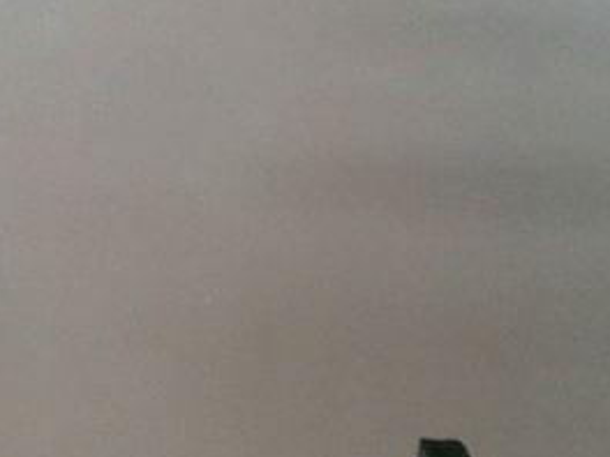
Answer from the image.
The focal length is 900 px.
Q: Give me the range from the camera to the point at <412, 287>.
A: 24.7 inches.
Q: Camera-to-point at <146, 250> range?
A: 23.6 inches.
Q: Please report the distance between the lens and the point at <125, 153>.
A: 22.7 inches.
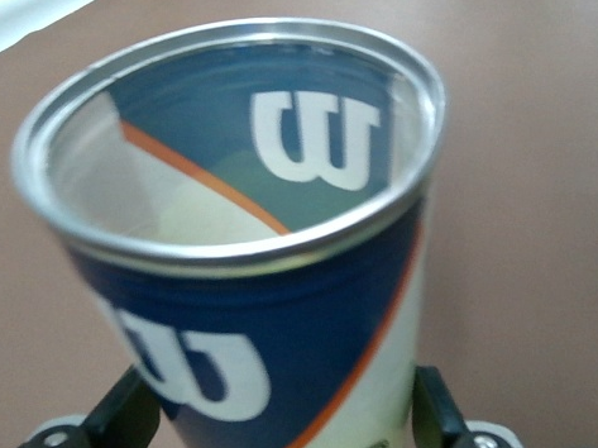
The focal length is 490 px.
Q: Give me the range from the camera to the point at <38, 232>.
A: 15.2 inches.
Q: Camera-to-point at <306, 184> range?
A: 5.9 inches.
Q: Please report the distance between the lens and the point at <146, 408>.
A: 5.7 inches.
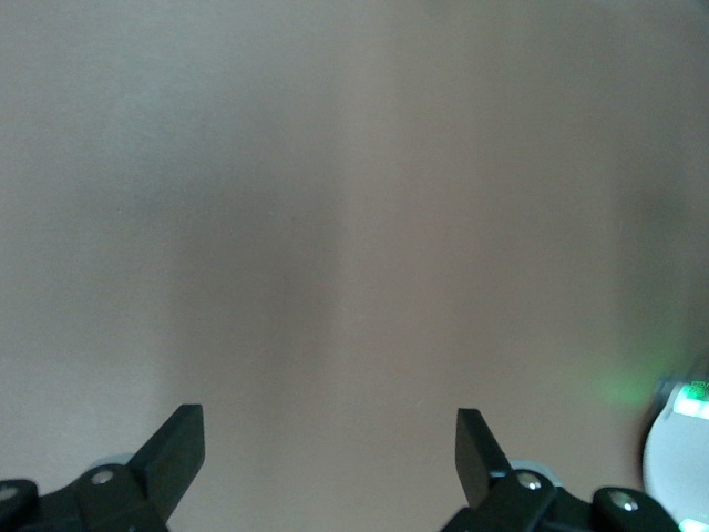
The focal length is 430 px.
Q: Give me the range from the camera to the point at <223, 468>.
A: 13.1 inches.
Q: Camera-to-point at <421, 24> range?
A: 18.0 inches.
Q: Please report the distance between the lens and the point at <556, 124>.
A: 21.0 inches.
